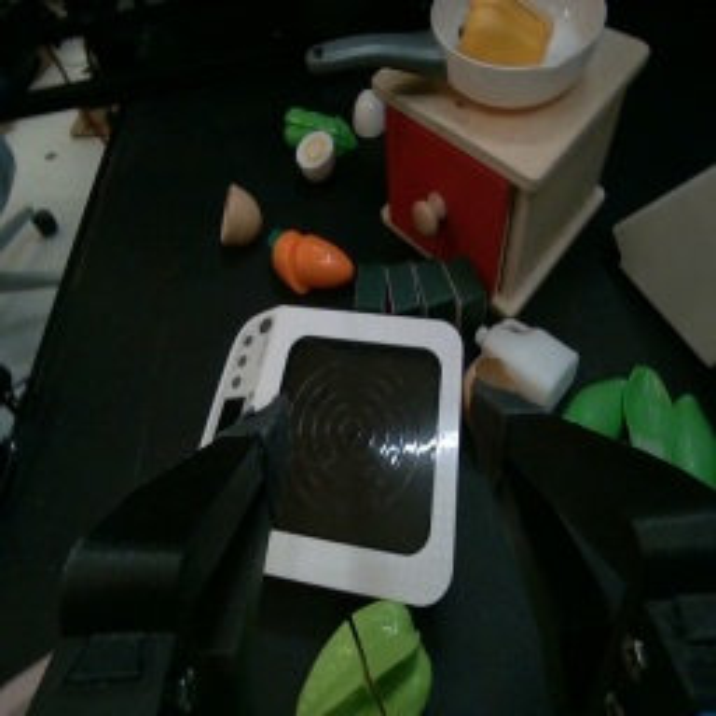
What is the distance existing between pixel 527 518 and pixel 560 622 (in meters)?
0.021

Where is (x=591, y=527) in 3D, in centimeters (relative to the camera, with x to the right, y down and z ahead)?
(4.5, 2.4, 8.4)

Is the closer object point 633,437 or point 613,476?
point 613,476

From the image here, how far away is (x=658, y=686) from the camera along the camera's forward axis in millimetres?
69

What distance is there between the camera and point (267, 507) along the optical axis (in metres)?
0.121

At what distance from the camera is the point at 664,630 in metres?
0.068

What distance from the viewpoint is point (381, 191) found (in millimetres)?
451

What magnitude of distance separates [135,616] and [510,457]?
9.2 cm

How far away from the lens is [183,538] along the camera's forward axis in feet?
0.242

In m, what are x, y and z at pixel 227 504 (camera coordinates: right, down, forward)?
(-0.027, 0.022, 0.090)

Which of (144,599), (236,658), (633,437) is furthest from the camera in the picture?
(633,437)

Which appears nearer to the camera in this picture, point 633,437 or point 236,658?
point 236,658

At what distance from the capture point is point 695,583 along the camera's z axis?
0.071 m

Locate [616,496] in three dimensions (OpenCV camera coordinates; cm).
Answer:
(4.7, 1.9, 7.9)

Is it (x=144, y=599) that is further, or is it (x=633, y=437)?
(x=633, y=437)

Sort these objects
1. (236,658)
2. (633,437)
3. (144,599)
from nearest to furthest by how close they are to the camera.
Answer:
(144,599) < (236,658) < (633,437)

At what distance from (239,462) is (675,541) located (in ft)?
0.274

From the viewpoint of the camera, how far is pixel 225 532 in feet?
0.292

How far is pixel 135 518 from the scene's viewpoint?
0.258 ft

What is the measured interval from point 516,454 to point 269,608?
0.201 m

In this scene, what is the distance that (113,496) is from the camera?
30.2 centimetres

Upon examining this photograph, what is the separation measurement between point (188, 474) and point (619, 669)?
0.290ft
